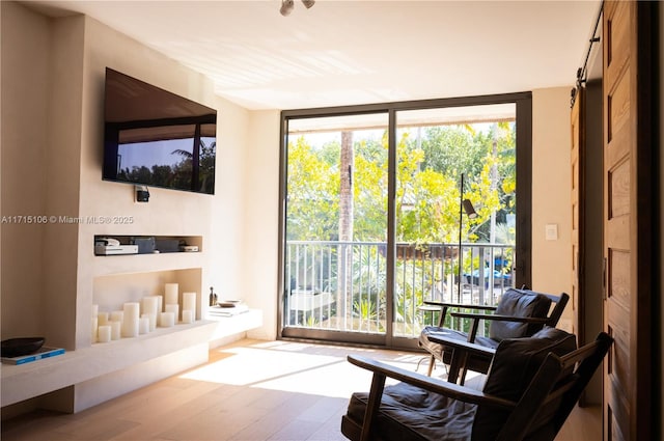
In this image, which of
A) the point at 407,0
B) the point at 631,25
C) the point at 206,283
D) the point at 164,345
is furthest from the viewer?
the point at 206,283

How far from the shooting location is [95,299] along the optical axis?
3.38m

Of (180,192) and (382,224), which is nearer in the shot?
(180,192)

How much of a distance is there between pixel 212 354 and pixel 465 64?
3.27 meters

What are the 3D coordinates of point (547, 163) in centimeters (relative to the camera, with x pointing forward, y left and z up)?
(428, -185, 49)

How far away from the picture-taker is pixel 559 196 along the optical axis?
4242 millimetres

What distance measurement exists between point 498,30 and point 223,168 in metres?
2.79

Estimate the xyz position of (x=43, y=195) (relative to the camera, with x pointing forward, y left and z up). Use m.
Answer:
(3.07, 1.78, 0.15)

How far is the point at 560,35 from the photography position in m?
3.21

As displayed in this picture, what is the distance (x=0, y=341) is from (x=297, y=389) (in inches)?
72.7

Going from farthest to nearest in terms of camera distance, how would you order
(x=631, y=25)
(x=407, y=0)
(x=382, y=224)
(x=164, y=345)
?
1. (x=382, y=224)
2. (x=164, y=345)
3. (x=407, y=0)
4. (x=631, y=25)

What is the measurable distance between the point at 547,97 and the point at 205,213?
3091 mm

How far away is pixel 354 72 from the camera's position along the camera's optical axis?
394cm

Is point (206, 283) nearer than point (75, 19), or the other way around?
point (75, 19)

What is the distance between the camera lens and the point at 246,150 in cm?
527

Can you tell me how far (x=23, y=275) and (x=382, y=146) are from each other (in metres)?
3.39

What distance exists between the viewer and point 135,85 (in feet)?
10.8

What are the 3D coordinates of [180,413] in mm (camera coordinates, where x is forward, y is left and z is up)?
(3031, 926, -1175)

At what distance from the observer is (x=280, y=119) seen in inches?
204

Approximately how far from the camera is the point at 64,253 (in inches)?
119

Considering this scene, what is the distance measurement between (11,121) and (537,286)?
4036 millimetres

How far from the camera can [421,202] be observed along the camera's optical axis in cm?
495

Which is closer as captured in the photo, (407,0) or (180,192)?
(407,0)
